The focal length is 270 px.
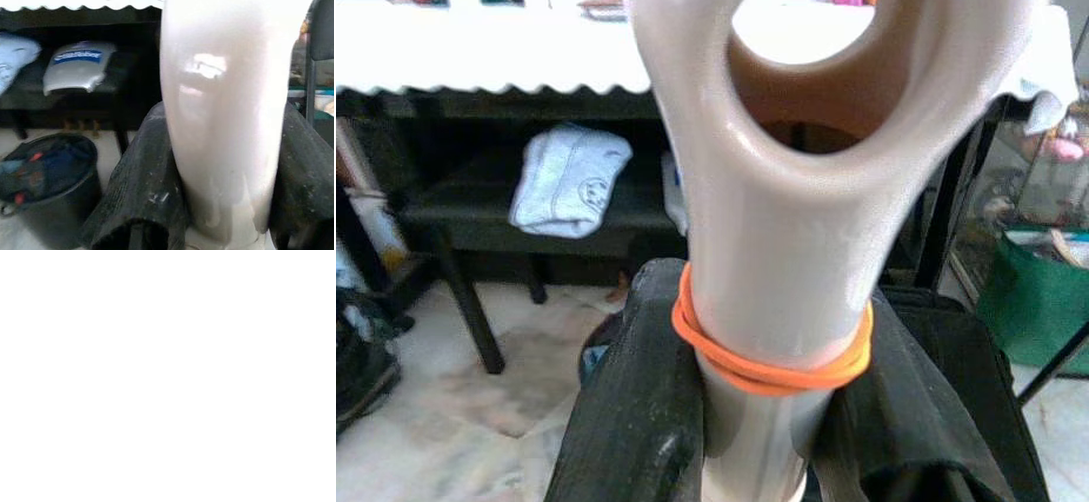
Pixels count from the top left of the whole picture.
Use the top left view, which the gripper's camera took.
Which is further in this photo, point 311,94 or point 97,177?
point 97,177

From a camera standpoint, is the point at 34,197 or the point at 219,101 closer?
the point at 219,101

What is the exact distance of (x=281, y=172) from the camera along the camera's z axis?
0.06 meters

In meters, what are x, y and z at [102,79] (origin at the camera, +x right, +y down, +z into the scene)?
(-0.175, -0.127, 0.755)

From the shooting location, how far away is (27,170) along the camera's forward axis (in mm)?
779

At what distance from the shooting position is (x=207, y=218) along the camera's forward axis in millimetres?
65

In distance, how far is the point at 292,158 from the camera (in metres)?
0.06

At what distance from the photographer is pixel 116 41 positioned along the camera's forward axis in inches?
34.17

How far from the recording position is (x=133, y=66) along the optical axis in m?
0.83

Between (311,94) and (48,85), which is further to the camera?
(48,85)

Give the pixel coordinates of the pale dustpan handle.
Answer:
(222, 111)

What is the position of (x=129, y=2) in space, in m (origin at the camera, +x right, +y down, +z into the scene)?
(-0.088, -0.287, 0.630)

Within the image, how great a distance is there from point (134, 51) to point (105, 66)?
5.06 inches

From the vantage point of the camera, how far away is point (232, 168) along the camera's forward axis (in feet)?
0.18

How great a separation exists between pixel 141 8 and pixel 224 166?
0.65 meters

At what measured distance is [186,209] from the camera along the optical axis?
0.07 metres

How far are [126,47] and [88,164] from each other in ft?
1.24

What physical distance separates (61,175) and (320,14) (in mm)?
741
